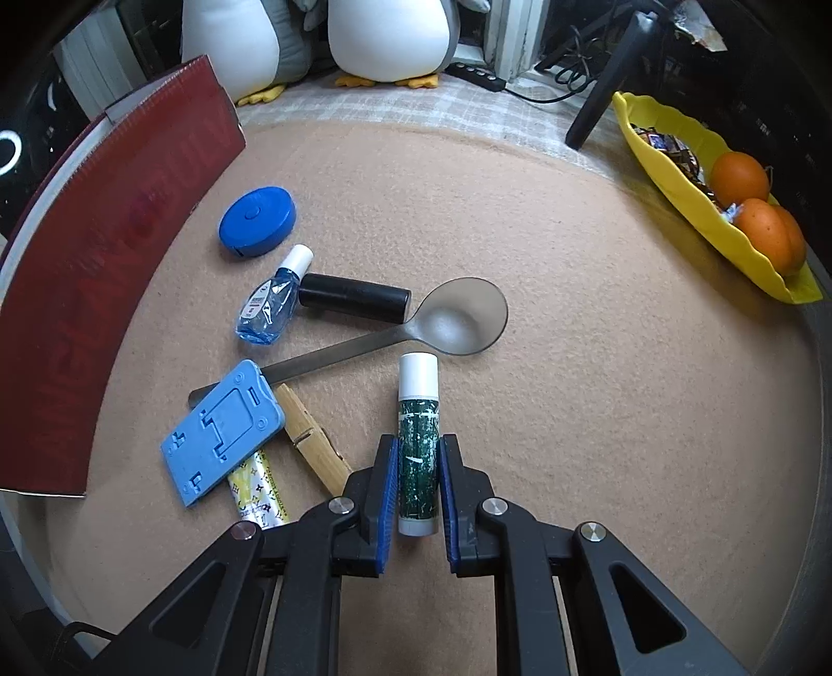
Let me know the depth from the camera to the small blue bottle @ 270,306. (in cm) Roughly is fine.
~13 cm.
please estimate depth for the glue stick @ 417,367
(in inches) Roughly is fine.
~5 in.
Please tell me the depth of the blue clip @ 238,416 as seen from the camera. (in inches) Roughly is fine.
~5 in.
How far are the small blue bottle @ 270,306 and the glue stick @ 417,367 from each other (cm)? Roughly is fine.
~7 cm.
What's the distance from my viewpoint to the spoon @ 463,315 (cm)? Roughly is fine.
~14 cm.
